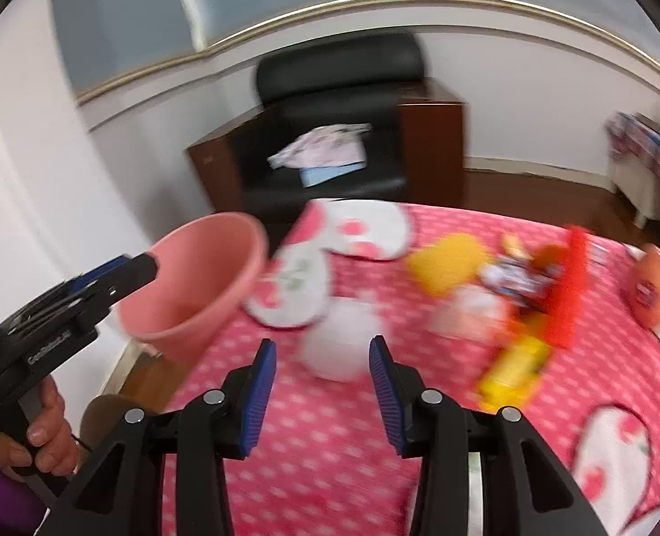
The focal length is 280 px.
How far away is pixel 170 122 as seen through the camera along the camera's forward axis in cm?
106.7

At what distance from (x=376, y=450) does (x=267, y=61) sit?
4.868 feet

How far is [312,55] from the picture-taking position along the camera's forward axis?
0.990 metres

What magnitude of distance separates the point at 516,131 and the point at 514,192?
35.1 cm

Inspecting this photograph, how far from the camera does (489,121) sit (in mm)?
1131

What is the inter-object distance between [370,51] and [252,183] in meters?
0.790

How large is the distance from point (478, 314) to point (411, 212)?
190 mm

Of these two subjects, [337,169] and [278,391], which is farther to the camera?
[337,169]

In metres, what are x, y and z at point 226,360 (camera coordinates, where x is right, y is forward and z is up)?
(-0.096, 0.236, -0.087)

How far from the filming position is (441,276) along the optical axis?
24.6 centimetres

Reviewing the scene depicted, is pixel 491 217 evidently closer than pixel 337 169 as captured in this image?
Yes

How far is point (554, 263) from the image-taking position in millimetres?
199

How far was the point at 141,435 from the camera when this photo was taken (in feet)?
0.170

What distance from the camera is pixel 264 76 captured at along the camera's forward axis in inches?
42.14

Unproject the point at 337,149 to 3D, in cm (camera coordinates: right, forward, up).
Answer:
(2.6, 86.1, 39.3)

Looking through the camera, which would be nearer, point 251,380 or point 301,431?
point 251,380

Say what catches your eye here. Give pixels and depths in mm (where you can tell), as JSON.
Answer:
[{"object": "red bristly brush", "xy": [566, 288]}, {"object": "yellow sponge-like block", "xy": [447, 263], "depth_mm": 252}]

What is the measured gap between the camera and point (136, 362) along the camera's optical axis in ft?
2.841
